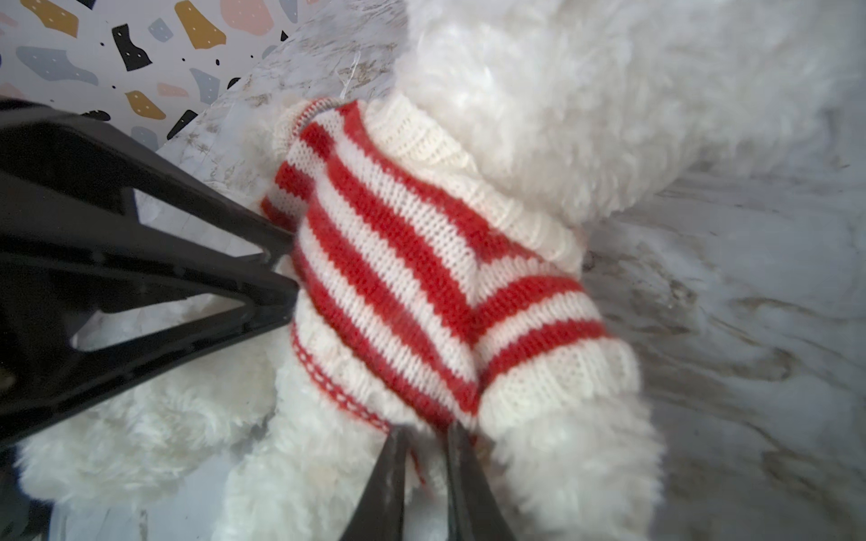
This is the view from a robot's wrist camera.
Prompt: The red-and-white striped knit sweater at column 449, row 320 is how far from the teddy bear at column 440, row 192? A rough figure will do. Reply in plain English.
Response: Best guess: 3 cm.

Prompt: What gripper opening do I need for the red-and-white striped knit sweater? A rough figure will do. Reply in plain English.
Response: It measures about 8 cm.

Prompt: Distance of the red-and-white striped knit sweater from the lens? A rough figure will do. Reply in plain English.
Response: I'd say 8 cm.

